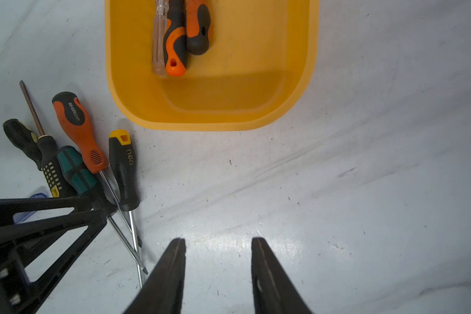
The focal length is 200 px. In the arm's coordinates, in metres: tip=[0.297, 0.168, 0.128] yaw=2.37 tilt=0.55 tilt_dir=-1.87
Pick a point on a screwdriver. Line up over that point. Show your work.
Screwdriver: at (196, 7)
Going straight down, the gripper lands at: (250, 190)
Error right in the image ≈ -0.047 m
Error up in the image ≈ 0.163 m
Image right, in the arm's axes = (cos(yaw), sin(yaw)) = (cos(2.37), sin(2.37)) = (-0.717, 0.697)
Image up, in the arm's axes = (-sin(yaw), cos(yaw)) = (-0.697, -0.717)
Move = error right × image right + error up × image up = -0.047 × (-0.717, 0.697) + 0.163 × (-0.697, -0.717) = (-0.080, -0.150) m
Target = tip + move = (0.297, 0.168) + (-0.080, -0.150) = (0.217, 0.018) m
Distance to move = √((-0.080)² + (-0.150)²) = 0.170 m
Lined up before the move (within 0.02 m)? 0.170 ≥ 0.02, so no
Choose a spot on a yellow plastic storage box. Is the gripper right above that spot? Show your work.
Yellow plastic storage box: at (240, 84)
Going straight down, the gripper lands at: (250, 190)
Error right in the image ≈ -0.009 m
Error up in the image ≈ 0.100 m
Image right, in the arm's axes = (cos(yaw), sin(yaw)) = (cos(2.37), sin(2.37)) = (-0.717, 0.697)
Image up, in the arm's axes = (-sin(yaw), cos(yaw)) = (-0.697, -0.717)
Move = error right × image right + error up × image up = -0.009 × (-0.717, 0.697) + 0.100 × (-0.697, -0.717) = (-0.063, -0.078) m
Target = tip + move = (0.297, 0.168) + (-0.063, -0.078) = (0.234, 0.090) m
Distance to move = √((-0.063)² + (-0.078)²) = 0.100 m
Lined up (within 0.02 m)? 0.100 ≥ 0.02, so no
